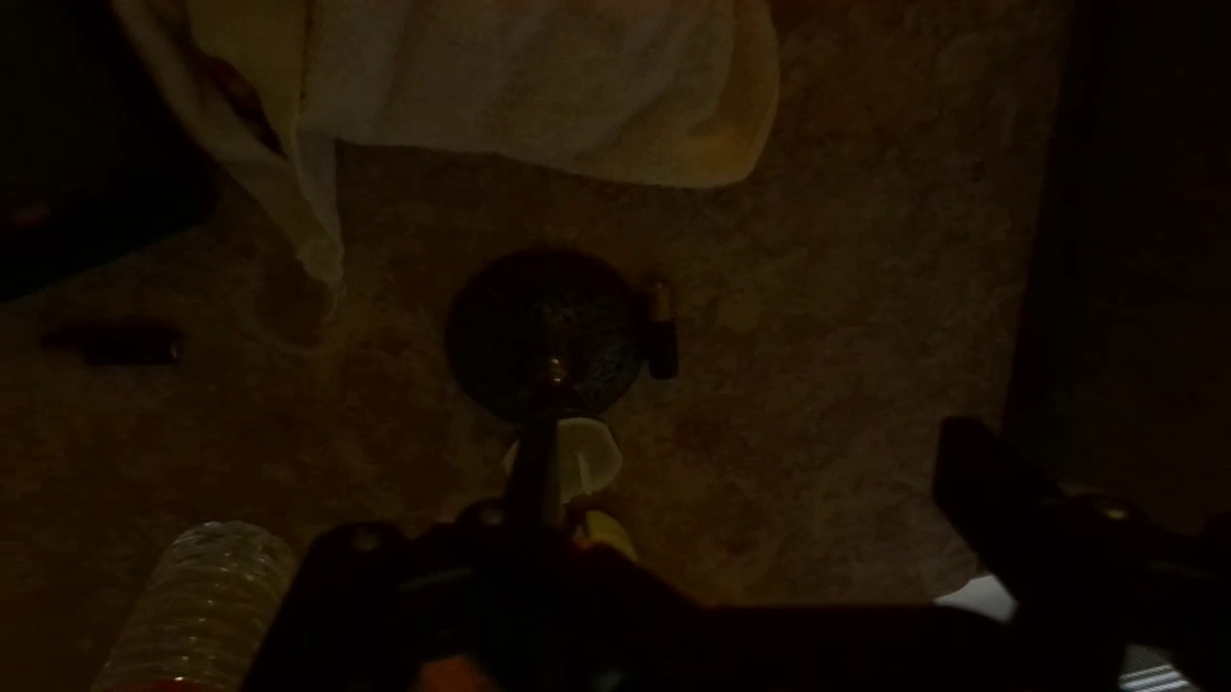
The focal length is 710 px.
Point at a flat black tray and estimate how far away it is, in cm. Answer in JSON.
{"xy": [87, 135], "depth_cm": 25.7}
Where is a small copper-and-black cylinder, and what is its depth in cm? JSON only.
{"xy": [661, 332], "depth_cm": 32.9}
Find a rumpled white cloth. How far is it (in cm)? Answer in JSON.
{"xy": [540, 96], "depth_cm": 25.5}
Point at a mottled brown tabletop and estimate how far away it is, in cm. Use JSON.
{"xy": [818, 288], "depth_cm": 34.5}
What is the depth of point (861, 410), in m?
0.39
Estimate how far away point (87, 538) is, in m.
0.35
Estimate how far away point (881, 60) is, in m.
0.29
